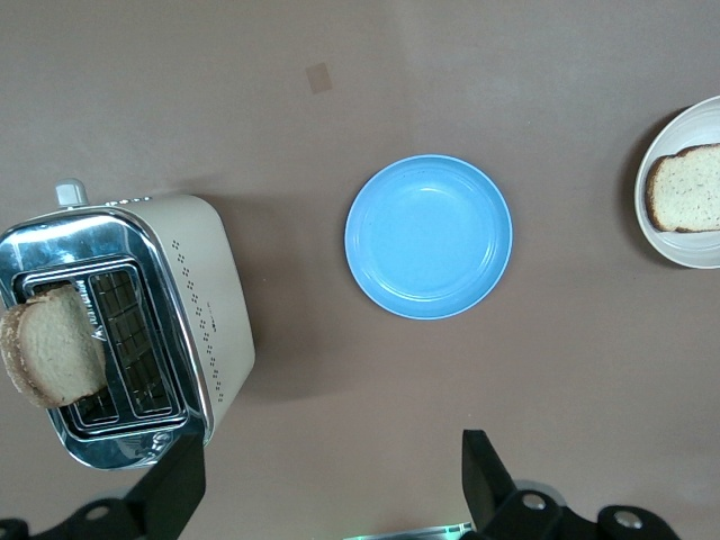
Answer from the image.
Would the slice at (50, 350) be on the right or left hand side of a person looking over the camera's shoulder?
left
To approach the toaster at (208, 305) from its side facing toward the gripper, should you come in from the left or right, in the camera's view?
right
From the camera's view, is the claim 'the toaster at (208, 305) is not left of the slice at (50, 350)' mistaken?
no
